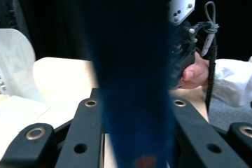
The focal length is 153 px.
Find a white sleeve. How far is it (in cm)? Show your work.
Location: (236, 84)
Opposite edges: (237, 60), (237, 105)
Apparent size = 105 - 60 = 45 px
Physical size: about 9.3 cm
Distance = focal length * physical size / apparent size = 153 * 9.3 / 45 = 31.6 cm
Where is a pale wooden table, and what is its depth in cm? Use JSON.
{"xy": [62, 80], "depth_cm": 46.1}
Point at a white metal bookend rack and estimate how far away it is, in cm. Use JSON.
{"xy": [5, 66], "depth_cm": 35.1}
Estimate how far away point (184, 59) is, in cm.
22.6
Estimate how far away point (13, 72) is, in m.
0.350
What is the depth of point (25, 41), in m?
0.292
